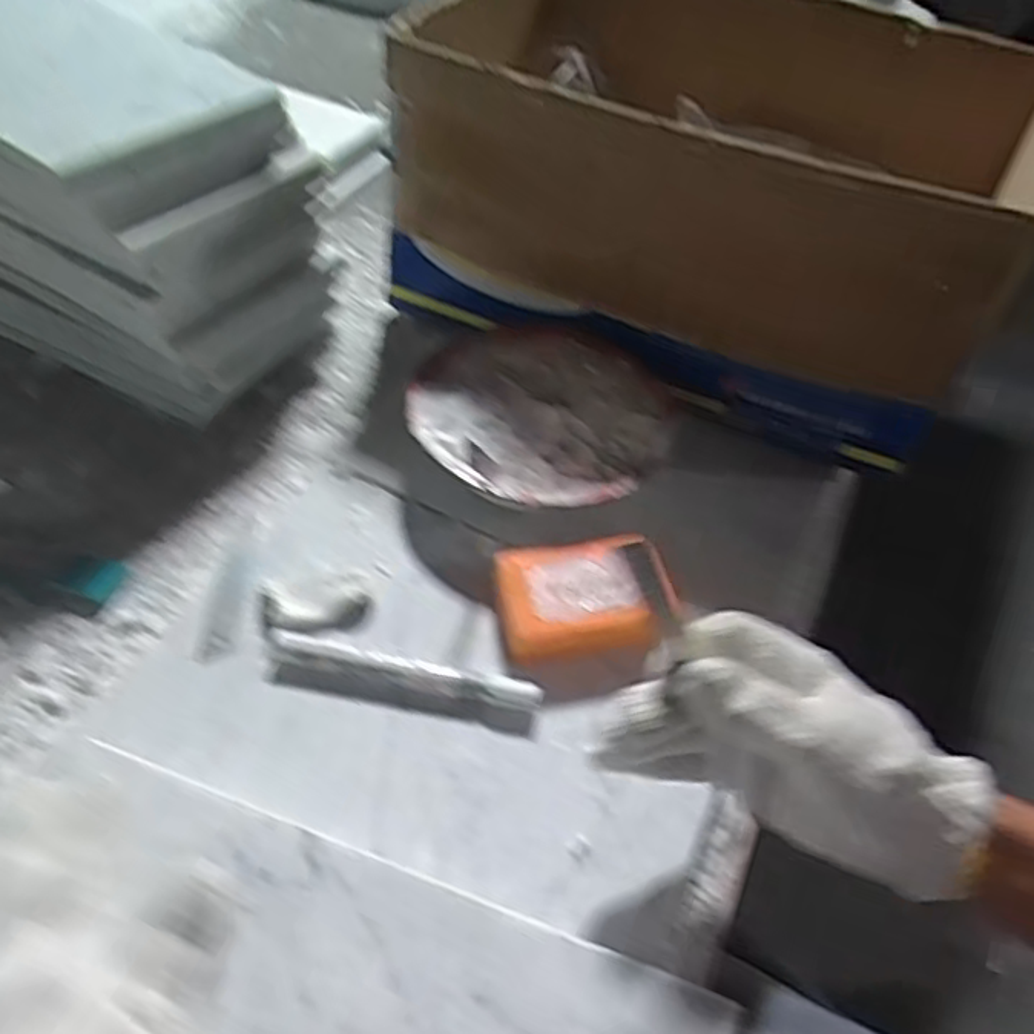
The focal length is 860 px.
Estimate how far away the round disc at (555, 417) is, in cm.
56.3
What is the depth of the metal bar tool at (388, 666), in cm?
46.7
